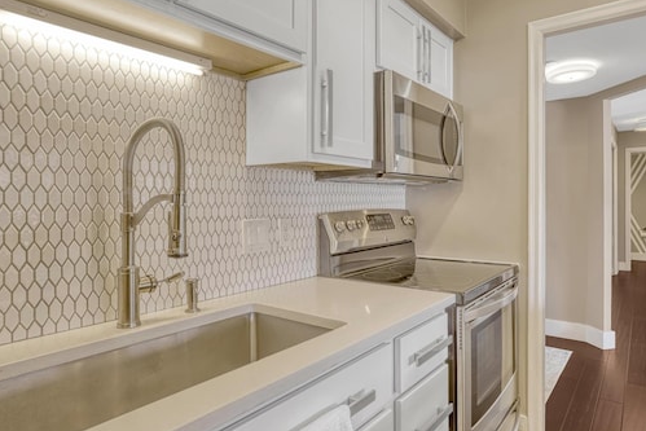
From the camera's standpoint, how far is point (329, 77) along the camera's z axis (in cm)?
150

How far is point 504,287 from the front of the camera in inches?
74.6

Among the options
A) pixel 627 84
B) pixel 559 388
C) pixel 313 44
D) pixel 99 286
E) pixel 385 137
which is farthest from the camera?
pixel 627 84

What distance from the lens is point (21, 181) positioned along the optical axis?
108cm

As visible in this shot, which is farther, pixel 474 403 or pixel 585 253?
pixel 585 253

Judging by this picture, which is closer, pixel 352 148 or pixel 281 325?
pixel 281 325

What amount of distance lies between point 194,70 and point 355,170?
715 millimetres

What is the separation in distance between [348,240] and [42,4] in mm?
1375

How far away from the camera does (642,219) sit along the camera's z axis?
26.7ft

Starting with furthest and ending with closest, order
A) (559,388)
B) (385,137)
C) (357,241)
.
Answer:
(559,388)
(357,241)
(385,137)

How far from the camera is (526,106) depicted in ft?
6.87

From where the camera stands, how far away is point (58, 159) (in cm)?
114

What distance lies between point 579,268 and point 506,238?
6.50 feet

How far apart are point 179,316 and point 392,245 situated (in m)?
1.30

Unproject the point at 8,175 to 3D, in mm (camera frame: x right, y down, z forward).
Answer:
(-738, -94, 1062)

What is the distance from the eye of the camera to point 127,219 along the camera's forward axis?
1.18 m

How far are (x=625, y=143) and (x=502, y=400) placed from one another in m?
7.07

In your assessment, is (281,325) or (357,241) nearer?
(281,325)

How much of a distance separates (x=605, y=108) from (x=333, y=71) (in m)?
3.11

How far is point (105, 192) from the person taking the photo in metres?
1.23

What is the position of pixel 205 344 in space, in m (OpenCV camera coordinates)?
(-0.35, 0.39, 1.30)

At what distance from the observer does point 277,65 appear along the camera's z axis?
146 cm

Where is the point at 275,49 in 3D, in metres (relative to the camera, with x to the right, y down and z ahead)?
(-0.14, -0.50, 1.32)
